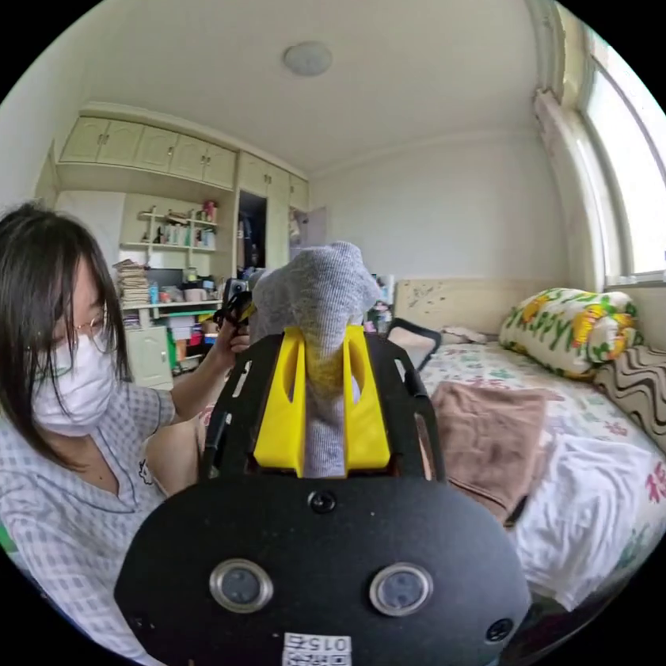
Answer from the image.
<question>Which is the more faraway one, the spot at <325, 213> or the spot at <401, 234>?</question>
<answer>The spot at <325, 213>.</answer>
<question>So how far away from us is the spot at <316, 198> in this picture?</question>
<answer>10.1 feet.</answer>
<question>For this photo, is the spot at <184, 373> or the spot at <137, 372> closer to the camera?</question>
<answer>The spot at <137, 372>.</answer>
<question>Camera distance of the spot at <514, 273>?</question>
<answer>6.0 feet.</answer>
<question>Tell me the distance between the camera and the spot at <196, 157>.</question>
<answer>5.8 feet.</answer>
